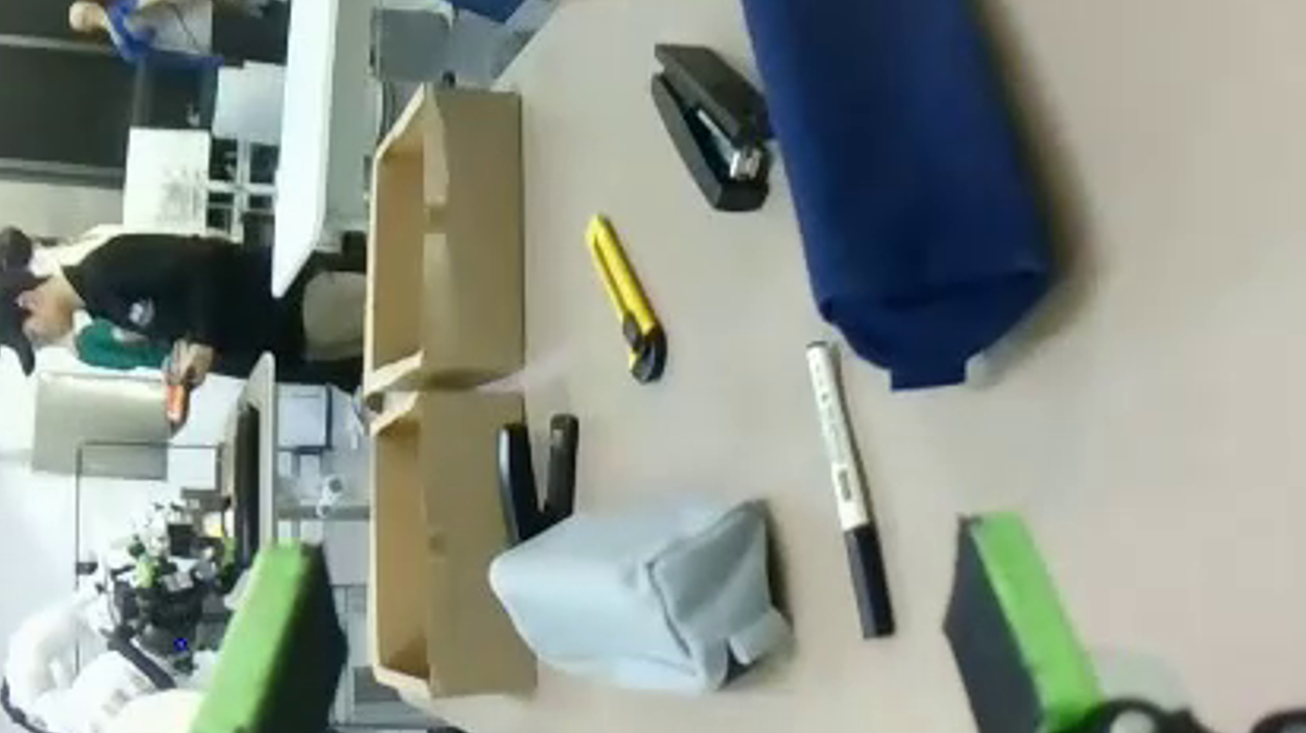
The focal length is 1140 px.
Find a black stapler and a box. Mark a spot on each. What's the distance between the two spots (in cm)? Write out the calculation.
Black stapler: pixel (716, 115), depth ≈ 58.8 cm
Box: pixel (441, 636), depth ≈ 81.8 cm
Difference across the image ≈ 40.1 cm
Depth difference = 81.8 - 58.8 = 23.0 cm
Total distance = √(difference across the image² + depth difference²) = √(40.1² + 23.0²) = 46.2 cm
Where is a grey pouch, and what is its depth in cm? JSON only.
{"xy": [646, 598], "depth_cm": 52.3}
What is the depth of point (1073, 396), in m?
0.377
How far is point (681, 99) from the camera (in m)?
0.625
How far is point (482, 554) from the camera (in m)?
0.848
